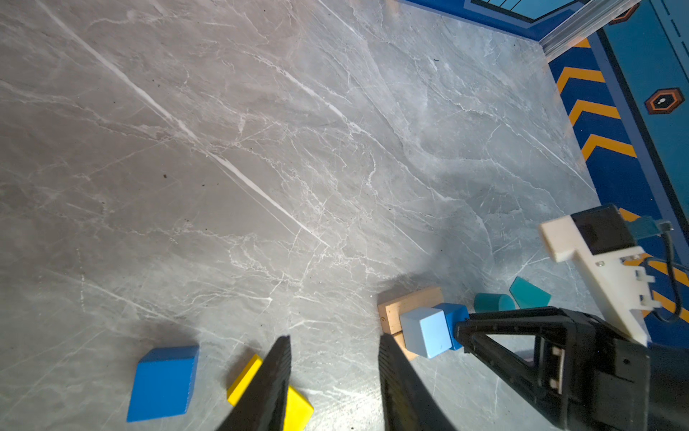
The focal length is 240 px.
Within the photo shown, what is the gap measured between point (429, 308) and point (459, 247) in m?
0.108

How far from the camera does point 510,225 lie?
1.180 feet

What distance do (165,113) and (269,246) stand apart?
0.139 m

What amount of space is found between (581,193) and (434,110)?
370 mm

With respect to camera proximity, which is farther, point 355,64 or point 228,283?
point 355,64

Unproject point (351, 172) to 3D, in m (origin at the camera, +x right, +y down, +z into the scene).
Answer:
(0.017, -0.041, 0.269)

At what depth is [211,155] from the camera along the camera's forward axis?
0.215m

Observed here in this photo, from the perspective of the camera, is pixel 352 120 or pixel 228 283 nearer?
pixel 228 283

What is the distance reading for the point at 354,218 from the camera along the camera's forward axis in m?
0.257

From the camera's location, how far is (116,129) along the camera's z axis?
191 mm

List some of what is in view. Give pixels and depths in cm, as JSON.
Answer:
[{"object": "yellow bar", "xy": [298, 407], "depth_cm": 18.4}, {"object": "teal cylinder", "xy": [492, 302], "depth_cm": 27.9}]

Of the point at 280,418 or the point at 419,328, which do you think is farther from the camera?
the point at 419,328

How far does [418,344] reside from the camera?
21.4 centimetres

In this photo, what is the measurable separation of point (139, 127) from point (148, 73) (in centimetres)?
4.9

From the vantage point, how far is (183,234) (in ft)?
0.633

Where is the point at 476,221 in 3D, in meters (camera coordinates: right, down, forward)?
(0.193, 0.014, 0.331)

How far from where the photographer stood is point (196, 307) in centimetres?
18.6

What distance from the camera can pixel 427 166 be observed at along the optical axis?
318mm
